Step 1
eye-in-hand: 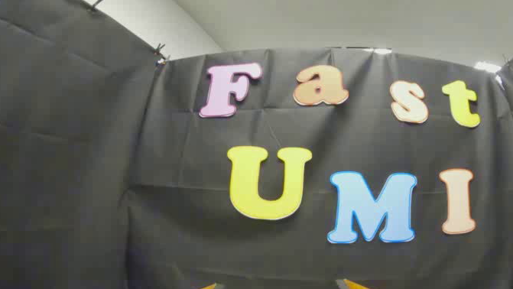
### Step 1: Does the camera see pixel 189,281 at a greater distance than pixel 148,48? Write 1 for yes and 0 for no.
0

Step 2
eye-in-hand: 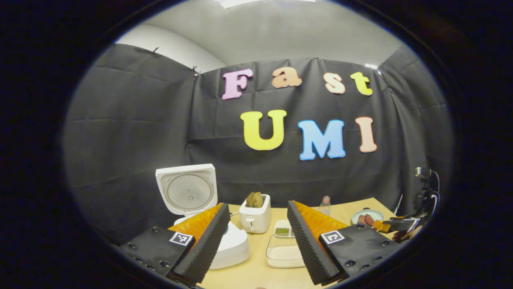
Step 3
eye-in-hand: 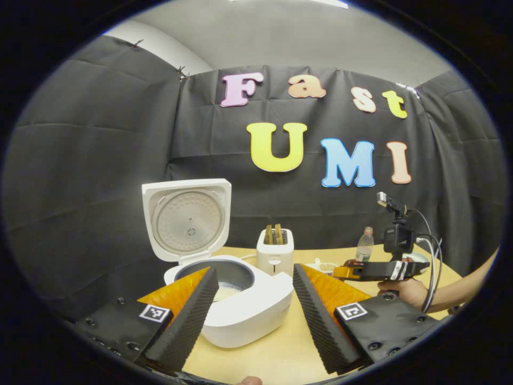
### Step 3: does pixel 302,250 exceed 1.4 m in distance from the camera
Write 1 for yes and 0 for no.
0

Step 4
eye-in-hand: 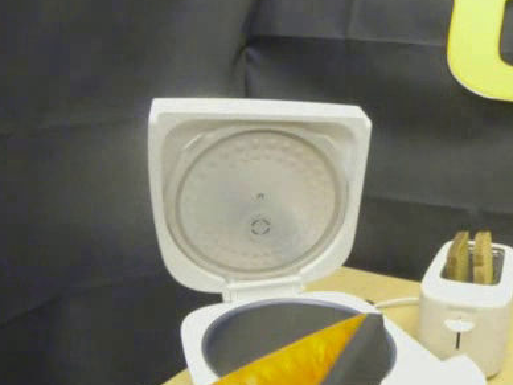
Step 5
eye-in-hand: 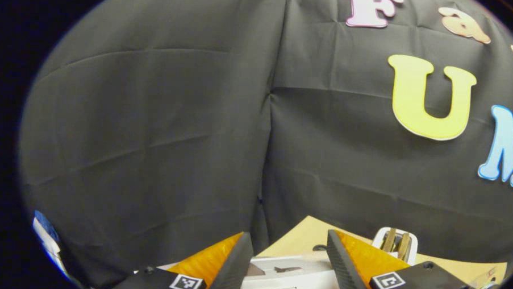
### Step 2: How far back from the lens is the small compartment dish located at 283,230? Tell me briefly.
Approximately 0.556 m.

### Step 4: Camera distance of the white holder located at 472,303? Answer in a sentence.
It's 0.518 m away.

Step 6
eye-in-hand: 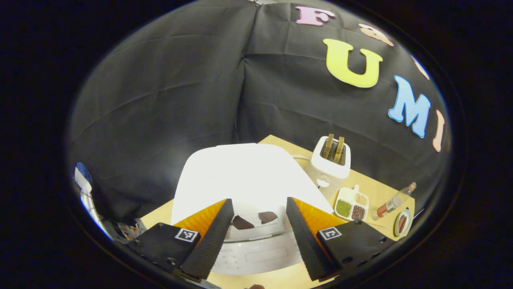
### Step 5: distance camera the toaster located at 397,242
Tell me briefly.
Around 0.297 m.

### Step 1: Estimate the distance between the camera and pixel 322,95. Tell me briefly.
Looks like 1.092 m.

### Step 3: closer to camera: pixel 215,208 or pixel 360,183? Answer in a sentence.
The closer one is pixel 215,208.

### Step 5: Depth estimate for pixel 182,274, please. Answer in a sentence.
It's roughly 0.074 m from the lens.

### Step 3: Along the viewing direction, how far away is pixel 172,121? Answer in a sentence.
That's 1.023 m.

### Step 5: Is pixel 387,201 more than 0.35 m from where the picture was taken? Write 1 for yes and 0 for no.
1

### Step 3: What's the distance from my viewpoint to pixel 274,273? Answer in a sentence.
Its depth is about 0.575 m.

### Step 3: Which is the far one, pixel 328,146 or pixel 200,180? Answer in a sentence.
That's pixel 328,146.

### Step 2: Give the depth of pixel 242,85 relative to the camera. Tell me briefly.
Maybe 1.054 m.

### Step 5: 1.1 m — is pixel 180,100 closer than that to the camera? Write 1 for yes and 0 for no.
1

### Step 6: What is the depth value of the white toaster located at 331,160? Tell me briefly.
Estimated at 0.376 m.

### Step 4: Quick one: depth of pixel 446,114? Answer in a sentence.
I'd estimate 0.865 m.

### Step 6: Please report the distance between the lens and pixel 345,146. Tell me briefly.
0.433 m or so.

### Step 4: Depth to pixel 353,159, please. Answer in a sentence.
I'd say 0.506 m.

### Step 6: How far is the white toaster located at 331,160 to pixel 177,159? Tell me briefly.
~0.886 m

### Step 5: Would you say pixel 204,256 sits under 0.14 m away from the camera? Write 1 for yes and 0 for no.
1

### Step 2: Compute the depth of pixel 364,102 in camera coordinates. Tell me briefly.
Somewhere near 0.809 m.

